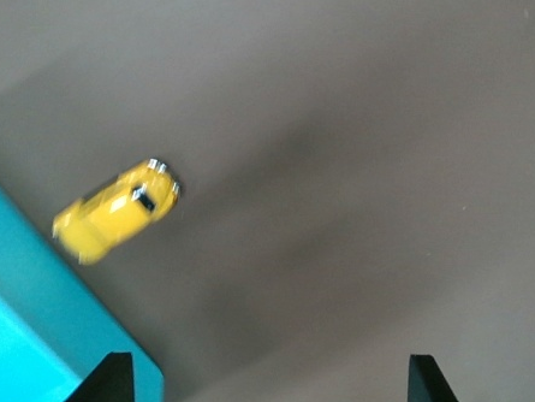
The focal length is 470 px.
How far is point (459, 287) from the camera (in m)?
0.486
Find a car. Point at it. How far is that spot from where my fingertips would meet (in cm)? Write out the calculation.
Where the fingertips would meet: at (273, 364), depth ~ 16.4 cm
Car: at (116, 208), depth ~ 36.9 cm
Forward = object depth - fingertip depth = 36.9 - 16.4 = 20.5 cm
Right of the fingertips ~ -13.8 cm
Down from the fingertips ~ -4.6 cm
Distance = sqrt(forward**2 + right**2 + down**2) = sqrt(20.5**2 + (-13.8)**2 + (-4.6)**2) = 25.1 cm
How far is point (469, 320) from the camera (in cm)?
50.5
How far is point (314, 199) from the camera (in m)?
0.428
